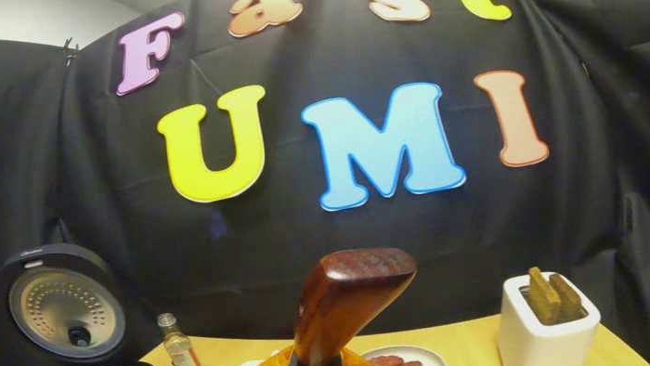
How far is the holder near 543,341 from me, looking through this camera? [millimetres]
260 millimeters.

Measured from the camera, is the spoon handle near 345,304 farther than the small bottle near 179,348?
Nope.

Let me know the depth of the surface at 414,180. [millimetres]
745 millimeters.

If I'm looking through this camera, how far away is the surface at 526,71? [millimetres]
736 millimeters.

